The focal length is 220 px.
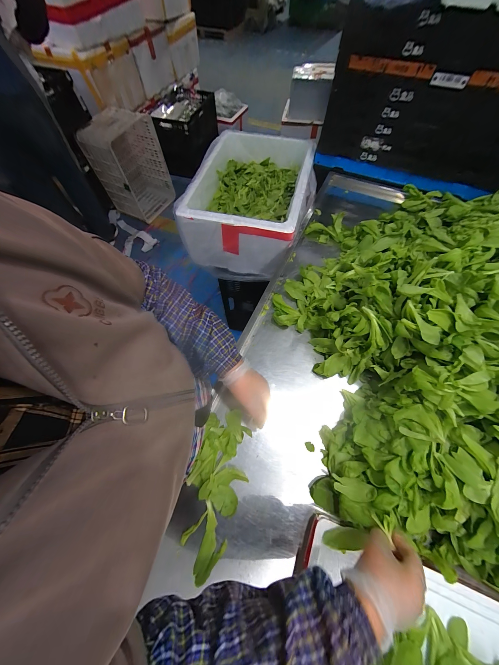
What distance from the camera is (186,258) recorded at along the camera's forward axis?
6.073 ft

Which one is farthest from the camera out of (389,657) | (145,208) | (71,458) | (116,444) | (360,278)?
(145,208)

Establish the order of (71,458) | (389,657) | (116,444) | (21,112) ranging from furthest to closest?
(21,112)
(389,657)
(116,444)
(71,458)

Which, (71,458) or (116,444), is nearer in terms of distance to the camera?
(71,458)

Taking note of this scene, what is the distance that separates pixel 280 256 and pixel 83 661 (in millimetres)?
803

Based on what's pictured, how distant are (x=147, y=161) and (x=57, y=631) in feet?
8.645

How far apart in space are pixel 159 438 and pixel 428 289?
1.641 feet

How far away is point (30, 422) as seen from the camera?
5.99 inches

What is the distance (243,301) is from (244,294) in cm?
5.9

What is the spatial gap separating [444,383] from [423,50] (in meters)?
0.814

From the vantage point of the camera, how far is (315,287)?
562mm

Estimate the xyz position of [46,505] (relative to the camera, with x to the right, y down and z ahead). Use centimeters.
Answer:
(-13.3, 11.4, 14.5)

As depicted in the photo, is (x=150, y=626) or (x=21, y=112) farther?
(x=21, y=112)

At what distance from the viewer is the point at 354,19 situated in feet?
1.935

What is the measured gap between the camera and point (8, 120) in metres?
1.116

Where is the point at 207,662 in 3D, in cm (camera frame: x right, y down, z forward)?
(-4.0, 31.0, 20.7)

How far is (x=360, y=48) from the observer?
2.052 feet

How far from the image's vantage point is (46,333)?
17.3 centimetres

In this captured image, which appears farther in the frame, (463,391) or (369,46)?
(369,46)

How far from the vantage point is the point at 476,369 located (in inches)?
14.34

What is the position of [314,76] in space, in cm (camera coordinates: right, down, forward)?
(51.9, -203.9, 175.8)

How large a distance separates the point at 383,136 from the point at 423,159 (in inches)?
5.73

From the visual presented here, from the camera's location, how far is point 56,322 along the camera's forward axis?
18.0 centimetres
